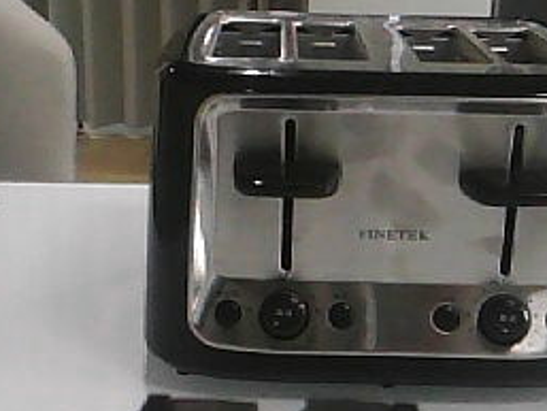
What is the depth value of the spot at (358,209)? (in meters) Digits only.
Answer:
0.531
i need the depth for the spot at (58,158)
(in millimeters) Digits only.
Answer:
1641
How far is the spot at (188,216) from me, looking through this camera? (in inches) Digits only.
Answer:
20.9
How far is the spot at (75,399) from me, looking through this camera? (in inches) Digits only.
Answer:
21.6
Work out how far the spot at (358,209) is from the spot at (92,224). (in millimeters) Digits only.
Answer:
340
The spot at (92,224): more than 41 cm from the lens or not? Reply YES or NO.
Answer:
YES.
